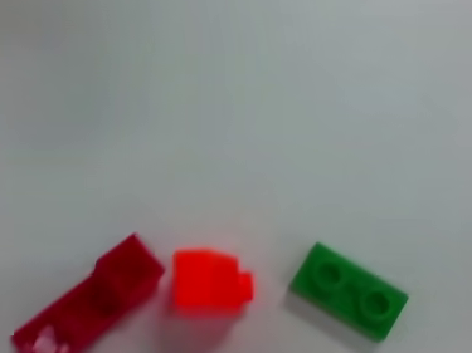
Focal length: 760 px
[INFO] the green block at pixel <330, 282> length estimate: 0.03 m.
[INFO] depth at the green block at pixel <330, 282>: 0.23 m.
